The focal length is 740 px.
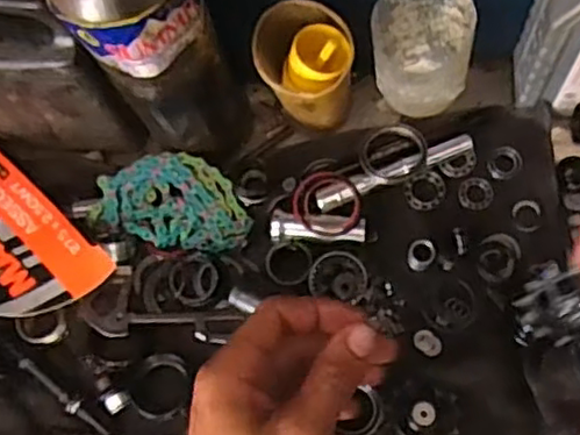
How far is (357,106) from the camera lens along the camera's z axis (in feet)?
1.946

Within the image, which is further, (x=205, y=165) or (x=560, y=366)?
(x=205, y=165)

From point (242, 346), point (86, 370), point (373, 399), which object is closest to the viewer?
point (242, 346)

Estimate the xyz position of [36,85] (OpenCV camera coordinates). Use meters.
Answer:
(-0.164, -0.086, 0.496)

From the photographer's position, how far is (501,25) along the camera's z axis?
1.850 feet

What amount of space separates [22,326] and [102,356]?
0.218 feet

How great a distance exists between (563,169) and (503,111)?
64 millimetres

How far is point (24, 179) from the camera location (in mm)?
580

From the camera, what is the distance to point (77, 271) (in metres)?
0.539

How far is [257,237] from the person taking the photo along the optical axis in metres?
0.549

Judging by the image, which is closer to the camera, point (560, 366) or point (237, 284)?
point (560, 366)

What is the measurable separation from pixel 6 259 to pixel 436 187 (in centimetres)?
32.4

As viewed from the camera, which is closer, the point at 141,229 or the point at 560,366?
the point at 560,366

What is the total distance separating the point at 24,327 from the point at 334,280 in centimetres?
22.9

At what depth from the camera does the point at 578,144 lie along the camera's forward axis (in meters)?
0.567

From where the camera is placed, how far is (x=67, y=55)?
0.469 m

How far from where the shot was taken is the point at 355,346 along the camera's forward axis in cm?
35.2

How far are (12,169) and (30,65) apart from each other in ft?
0.437

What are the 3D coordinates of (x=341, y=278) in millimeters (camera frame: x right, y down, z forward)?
(37, 44, 538)

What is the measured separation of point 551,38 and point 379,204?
170mm

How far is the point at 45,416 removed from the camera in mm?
532

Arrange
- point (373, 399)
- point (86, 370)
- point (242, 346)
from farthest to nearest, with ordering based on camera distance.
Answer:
point (86, 370) > point (373, 399) > point (242, 346)

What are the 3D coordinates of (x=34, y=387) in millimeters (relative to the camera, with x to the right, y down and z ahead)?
(-180, 121, 539)
